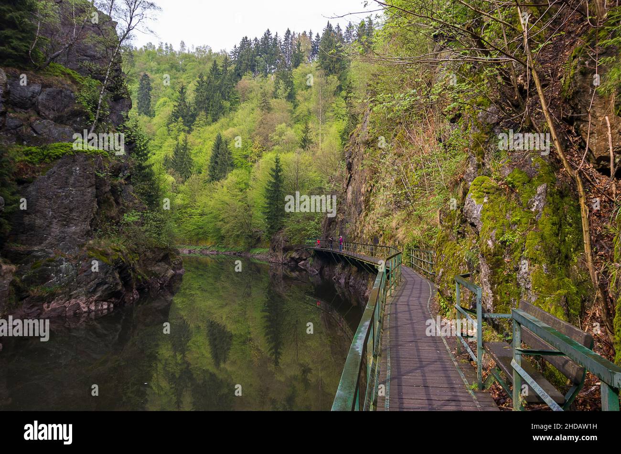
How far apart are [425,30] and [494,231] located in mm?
4767

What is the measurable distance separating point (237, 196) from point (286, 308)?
37.6 m

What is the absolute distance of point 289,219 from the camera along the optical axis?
154 feet

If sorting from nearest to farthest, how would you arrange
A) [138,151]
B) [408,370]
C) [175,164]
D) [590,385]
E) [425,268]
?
[590,385], [408,370], [425,268], [138,151], [175,164]

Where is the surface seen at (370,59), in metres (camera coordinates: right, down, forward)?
(1.10, -3.09, 6.72)

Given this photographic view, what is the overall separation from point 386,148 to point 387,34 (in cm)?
1853

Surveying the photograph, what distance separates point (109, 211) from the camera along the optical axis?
22562mm

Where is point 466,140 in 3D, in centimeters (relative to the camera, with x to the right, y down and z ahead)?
(469, -261, 1093)

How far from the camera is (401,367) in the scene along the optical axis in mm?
5863

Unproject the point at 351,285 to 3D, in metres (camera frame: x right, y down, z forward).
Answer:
(3.34, 4.76, 29.80)

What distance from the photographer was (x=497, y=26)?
23.6 feet

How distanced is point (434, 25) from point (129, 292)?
21.6 m

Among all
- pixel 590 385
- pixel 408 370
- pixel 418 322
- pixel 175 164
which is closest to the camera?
pixel 590 385

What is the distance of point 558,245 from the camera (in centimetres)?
601

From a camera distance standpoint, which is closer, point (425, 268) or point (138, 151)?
point (425, 268)

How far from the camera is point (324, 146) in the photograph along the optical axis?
170 ft

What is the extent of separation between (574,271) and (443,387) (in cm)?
287

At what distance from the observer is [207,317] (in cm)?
2178

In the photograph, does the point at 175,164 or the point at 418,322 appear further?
the point at 175,164

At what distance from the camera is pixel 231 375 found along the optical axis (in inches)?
579

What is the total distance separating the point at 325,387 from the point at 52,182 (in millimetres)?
17047

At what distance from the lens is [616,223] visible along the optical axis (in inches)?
210

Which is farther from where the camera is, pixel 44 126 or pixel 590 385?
pixel 44 126
